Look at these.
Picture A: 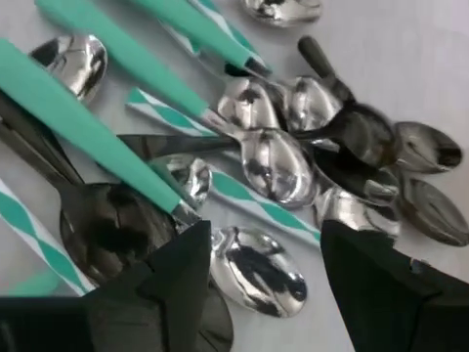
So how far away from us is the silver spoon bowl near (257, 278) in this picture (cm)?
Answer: 16.4
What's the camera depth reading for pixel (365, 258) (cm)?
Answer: 7.6
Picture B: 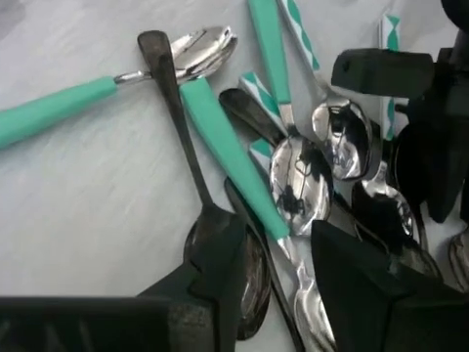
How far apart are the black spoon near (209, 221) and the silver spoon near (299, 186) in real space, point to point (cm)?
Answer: 5.6
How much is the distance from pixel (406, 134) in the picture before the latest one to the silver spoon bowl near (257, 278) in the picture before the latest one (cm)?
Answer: 14.6
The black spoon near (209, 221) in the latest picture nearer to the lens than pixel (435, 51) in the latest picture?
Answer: Yes
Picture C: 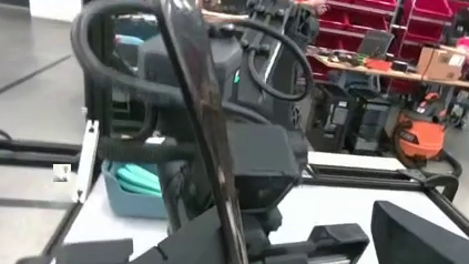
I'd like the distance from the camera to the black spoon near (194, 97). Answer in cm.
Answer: 7.8
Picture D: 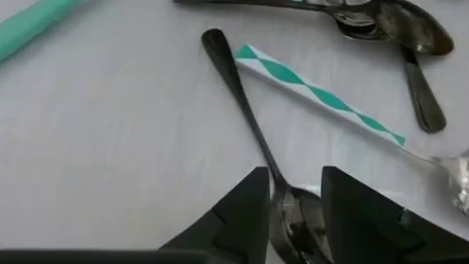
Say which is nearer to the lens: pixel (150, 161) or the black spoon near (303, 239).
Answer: black spoon near (303, 239)
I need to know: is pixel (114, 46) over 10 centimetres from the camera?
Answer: Yes
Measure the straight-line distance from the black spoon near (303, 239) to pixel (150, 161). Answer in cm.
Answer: 9.9
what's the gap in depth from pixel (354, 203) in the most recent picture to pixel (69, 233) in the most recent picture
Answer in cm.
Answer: 12.2
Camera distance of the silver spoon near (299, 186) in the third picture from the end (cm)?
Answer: 18.3
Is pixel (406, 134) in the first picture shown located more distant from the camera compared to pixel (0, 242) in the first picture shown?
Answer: Yes
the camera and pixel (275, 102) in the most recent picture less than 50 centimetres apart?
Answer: Yes
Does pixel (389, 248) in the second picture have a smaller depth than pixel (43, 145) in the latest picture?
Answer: Yes
